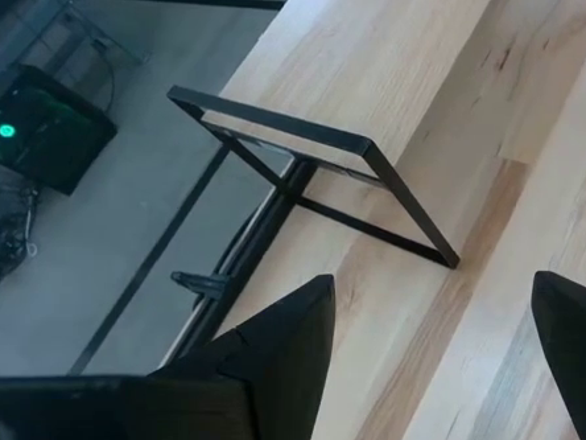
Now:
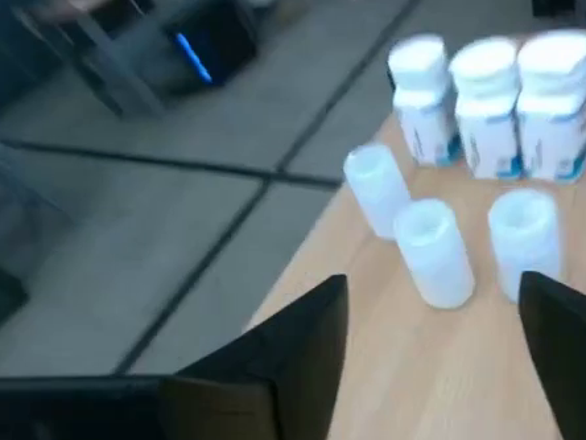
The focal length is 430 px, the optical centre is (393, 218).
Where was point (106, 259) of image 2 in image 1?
[165, 94]
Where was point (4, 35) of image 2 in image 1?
out of view
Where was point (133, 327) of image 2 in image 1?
[197, 150]
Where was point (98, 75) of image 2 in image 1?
out of view
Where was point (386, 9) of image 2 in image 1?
out of view
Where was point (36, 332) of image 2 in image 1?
[118, 156]
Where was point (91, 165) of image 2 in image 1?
[137, 6]
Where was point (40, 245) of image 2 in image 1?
[105, 83]
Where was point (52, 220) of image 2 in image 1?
[111, 60]
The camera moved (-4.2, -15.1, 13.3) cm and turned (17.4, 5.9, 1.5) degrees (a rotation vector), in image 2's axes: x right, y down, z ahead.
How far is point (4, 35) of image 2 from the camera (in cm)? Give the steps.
Match in image 1: out of view, so can't triangulate
Depth by eye ≈ 370.4 cm
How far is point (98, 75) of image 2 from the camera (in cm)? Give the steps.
Match in image 1: out of view, so can't triangulate
Depth by eye ≈ 316.7 cm
